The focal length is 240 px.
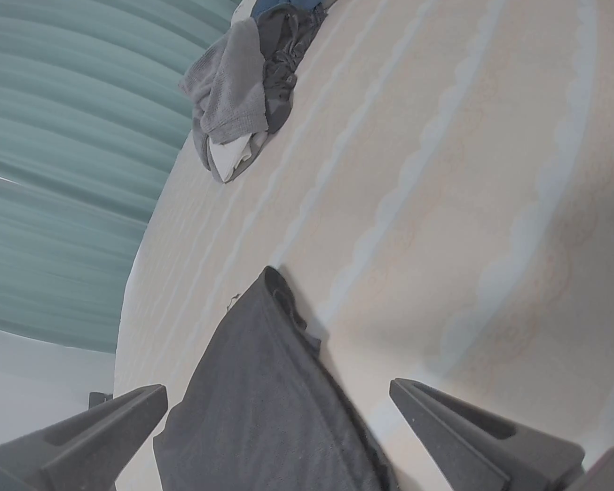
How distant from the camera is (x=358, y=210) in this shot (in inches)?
6.73

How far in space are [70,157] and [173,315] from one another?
1.47 meters

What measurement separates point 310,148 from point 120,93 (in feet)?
4.90

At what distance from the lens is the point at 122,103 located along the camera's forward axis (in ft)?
3.39

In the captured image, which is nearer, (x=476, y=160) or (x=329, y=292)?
(x=476, y=160)

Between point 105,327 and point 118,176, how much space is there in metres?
1.53

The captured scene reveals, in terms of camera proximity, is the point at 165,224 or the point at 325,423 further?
the point at 165,224

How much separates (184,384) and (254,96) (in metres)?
0.40

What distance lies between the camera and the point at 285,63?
323mm

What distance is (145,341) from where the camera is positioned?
51.0 cm

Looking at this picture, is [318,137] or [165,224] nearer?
[318,137]

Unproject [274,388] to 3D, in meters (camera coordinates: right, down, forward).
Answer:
(-0.021, 0.100, 0.153)

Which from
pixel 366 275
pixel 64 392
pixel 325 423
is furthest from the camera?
pixel 64 392

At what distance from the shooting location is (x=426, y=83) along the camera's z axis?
6.16 inches

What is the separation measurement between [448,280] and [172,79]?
1.62m

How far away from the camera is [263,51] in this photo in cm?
31.0

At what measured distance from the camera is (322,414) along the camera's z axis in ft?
0.40

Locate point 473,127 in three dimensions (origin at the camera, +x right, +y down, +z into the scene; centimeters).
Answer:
(10.0, -7.0, 12.5)

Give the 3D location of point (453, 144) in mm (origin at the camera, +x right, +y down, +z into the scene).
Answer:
(89, -61, 132)

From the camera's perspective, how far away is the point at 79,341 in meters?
1.66

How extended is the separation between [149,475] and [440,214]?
630 mm

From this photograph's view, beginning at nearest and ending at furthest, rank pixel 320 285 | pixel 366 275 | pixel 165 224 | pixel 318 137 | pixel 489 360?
pixel 489 360 < pixel 366 275 < pixel 320 285 < pixel 318 137 < pixel 165 224

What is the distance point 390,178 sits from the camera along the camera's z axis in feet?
0.52
